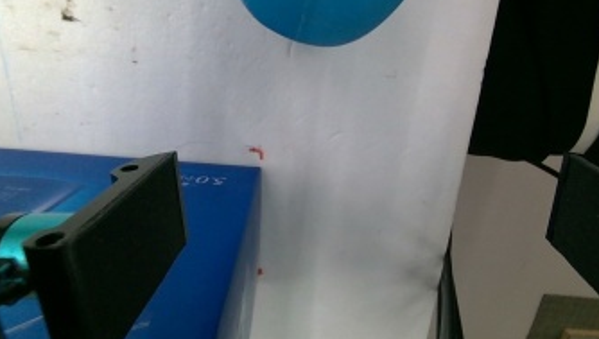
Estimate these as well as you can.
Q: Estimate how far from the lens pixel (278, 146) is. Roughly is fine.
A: 10 inches
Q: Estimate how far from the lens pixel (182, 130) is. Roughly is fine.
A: 10 inches
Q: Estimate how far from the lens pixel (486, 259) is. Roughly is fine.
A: 42 inches
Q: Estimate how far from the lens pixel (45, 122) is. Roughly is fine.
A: 10 inches
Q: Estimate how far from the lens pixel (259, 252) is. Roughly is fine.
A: 11 inches
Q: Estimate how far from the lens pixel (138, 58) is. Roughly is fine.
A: 10 inches
